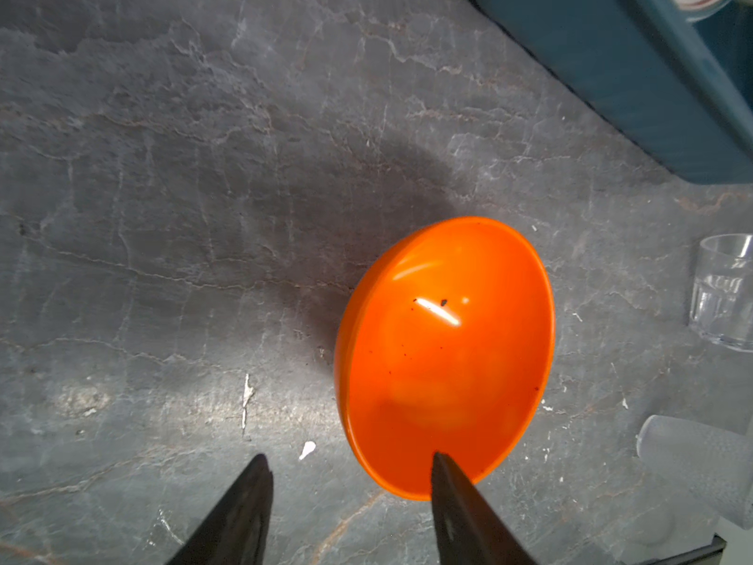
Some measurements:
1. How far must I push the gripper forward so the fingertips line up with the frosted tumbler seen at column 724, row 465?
0.117m.
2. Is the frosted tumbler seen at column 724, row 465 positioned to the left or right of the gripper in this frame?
Right.
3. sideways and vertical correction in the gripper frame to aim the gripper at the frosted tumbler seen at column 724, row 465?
0.330m to the right / 0.167m down.
